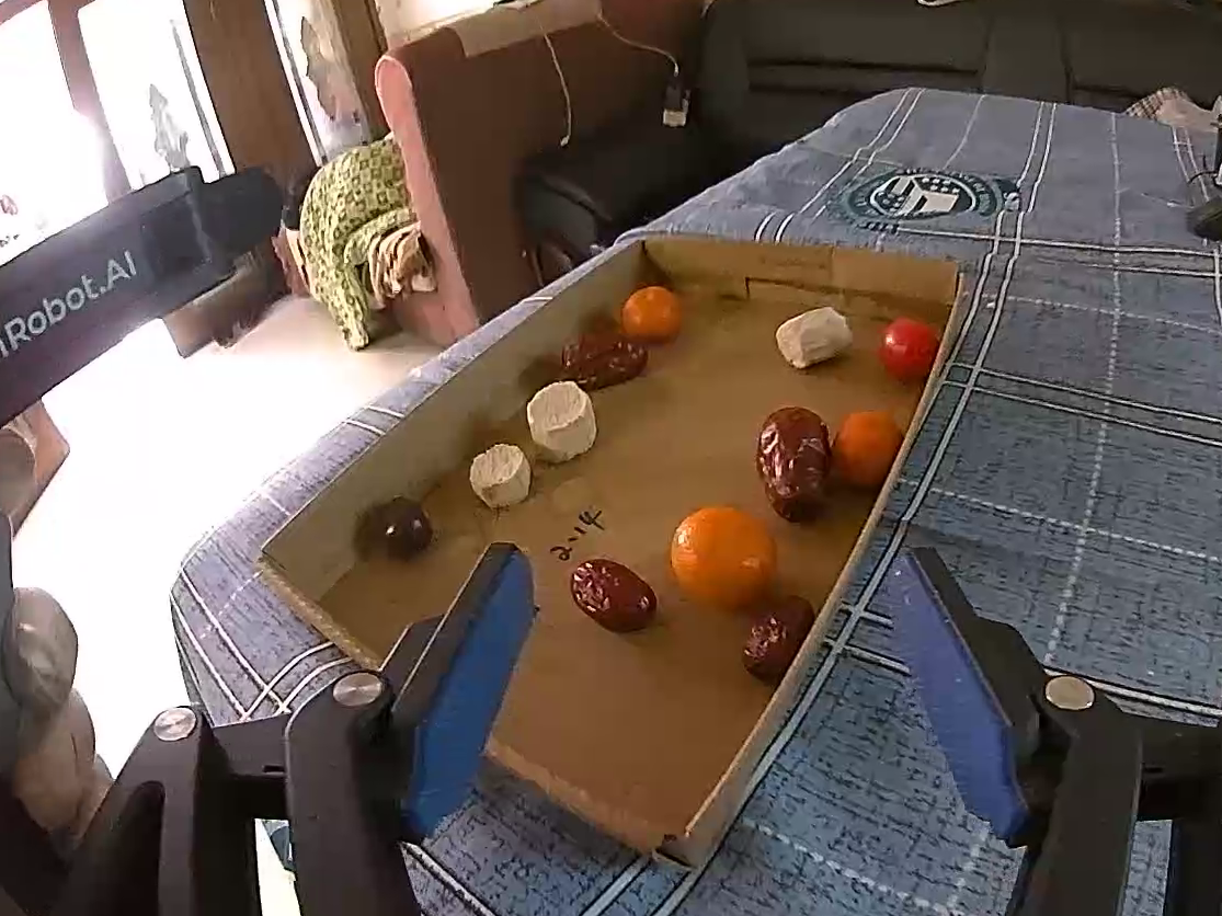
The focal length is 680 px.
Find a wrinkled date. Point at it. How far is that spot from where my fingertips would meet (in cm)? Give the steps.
Where the fingertips would meet: at (713, 564), depth ≈ 12.9 cm
Wrinkled date: at (794, 462), depth ≈ 24.6 cm
Ahead = object depth − fingertip depth = 24.6 − 12.9 = 11.7 cm
Right of the fingertips ≈ 3.1 cm
Down from the fingertips ≈ -0.6 cm
Straight-line distance = √(ahead² + right² + down²) = √(11.7² + 3.1² + (-0.6)²) = 12.1 cm
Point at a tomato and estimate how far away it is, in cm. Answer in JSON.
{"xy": [909, 346], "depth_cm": 30.4}
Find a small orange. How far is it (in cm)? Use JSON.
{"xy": [651, 313], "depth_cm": 36.6}
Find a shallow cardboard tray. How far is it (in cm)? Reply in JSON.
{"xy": [709, 813], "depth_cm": 14.0}
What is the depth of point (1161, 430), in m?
0.260
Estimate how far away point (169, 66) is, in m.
2.049
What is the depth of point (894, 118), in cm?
65.3
